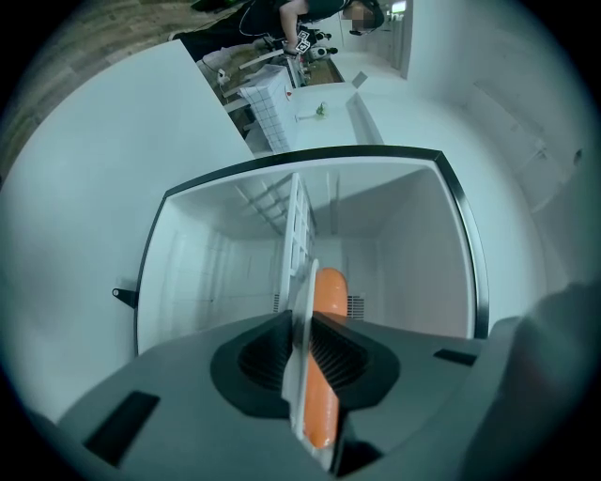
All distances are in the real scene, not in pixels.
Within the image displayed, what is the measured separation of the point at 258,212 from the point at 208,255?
0.181m

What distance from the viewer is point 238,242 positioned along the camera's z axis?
0.378 meters

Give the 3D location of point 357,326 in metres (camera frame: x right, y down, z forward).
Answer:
(0.033, 0.050, 0.073)

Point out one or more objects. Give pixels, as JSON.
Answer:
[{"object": "plate", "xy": [307, 282]}]

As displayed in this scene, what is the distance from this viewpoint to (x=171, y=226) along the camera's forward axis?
213mm

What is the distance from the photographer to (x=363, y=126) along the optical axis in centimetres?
113.0

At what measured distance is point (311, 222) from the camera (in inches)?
9.38

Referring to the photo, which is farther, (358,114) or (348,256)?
(358,114)

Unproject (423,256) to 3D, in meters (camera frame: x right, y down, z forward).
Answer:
(0.141, 0.016, 0.132)

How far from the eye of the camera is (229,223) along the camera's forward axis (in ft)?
0.920

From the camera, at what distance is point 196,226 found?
26.9 centimetres

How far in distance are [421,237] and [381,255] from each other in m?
0.148

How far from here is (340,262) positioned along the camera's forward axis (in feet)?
1.000

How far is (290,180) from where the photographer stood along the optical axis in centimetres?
16.2

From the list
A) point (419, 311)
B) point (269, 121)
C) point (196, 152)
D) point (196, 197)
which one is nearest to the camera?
point (419, 311)

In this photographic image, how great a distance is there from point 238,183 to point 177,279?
0.742 feet

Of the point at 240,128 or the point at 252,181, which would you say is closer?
the point at 252,181

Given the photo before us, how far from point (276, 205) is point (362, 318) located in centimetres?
27.2
